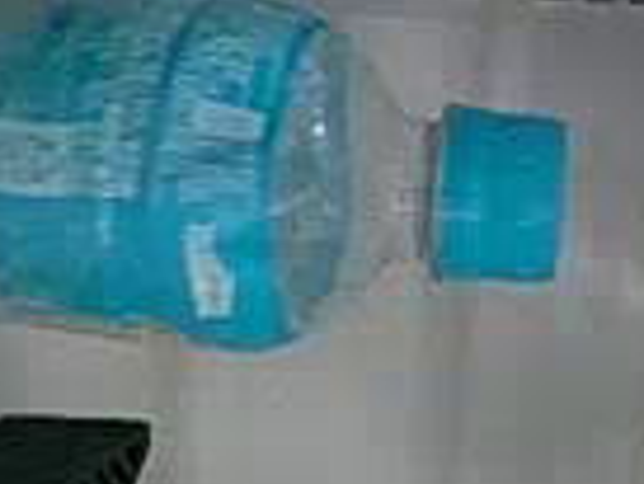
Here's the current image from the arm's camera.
Question: Could you estimate how far the point at (284,143) is from the camera? Reply in plain English.
Answer: The point at (284,143) sits 163mm from the camera.

Question: Could you estimate how far the point at (575,72) is from the camera? Reply in plain English.
Answer: The point at (575,72) sits 329mm from the camera.

Question: Could you estimate how far the upright blue-capped bottle at (185,157) is from the camera? Reply in plain English.
Answer: The upright blue-capped bottle at (185,157) sits 161mm from the camera.

Question: Could you estimate how far the point at (303,406) is from the camera? Reply in plain English.
Answer: The point at (303,406) sits 350mm from the camera.

Question: Could you estimate how far the point at (566,246) is from the camera? Reply in plain English.
Answer: The point at (566,246) sits 332mm from the camera.

Question: Could you estimate how far the point at (411,223) is from the camera? Reply in plain English.
Answer: The point at (411,223) sits 178mm from the camera.

Question: Any idea how far the point at (411,223) is from the upright blue-capped bottle at (185,157)? Reply in plain English.
Answer: Between the point at (411,223) and the upright blue-capped bottle at (185,157), the distance is 41mm.

Question: What distance is there between the point at (575,72) and the point at (519,411)? Reply in plain English.
Answer: The point at (575,72) and the point at (519,411) sit about 113mm from each other.

